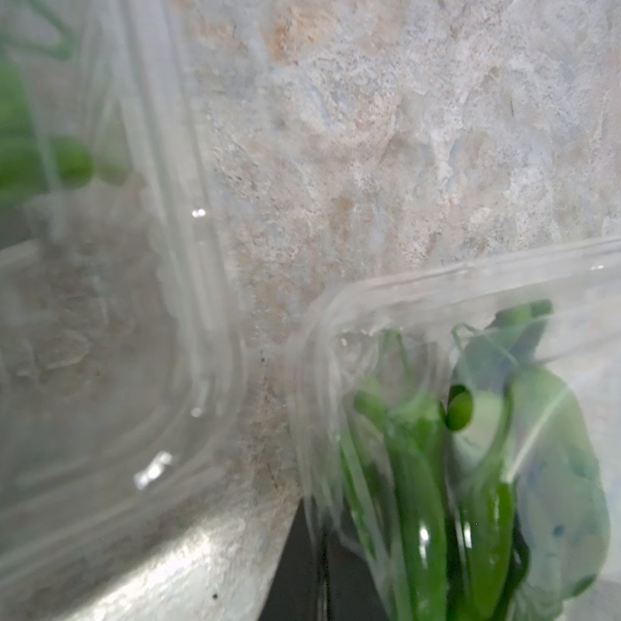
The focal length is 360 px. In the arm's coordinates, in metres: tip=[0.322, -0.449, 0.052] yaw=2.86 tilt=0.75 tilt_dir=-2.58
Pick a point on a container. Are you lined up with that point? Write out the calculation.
Container: pixel (81, 332)
Spot straight below the gripper: (274, 470)
Error right in the image ≈ -0.056 m
Error up in the image ≈ 0.043 m
Image right, in the arm's axes = (cos(yaw), sin(yaw)) = (cos(2.86), sin(2.86)) = (-0.961, 0.278)
Image up, in the arm's axes = (-sin(yaw), cos(yaw)) = (-0.278, -0.961)
Move = error right × image right + error up × image up = -0.056 × (-0.961, 0.278) + 0.043 × (-0.278, -0.961) = (0.042, -0.057) m
Target = tip + move = (0.322, -0.449) + (0.042, -0.057) = (0.364, -0.506) m
Length of the move = √(0.042² + (-0.057)²) = 0.071 m
Lined up (within 0.02 m)? 0.071 ≥ 0.02, so no
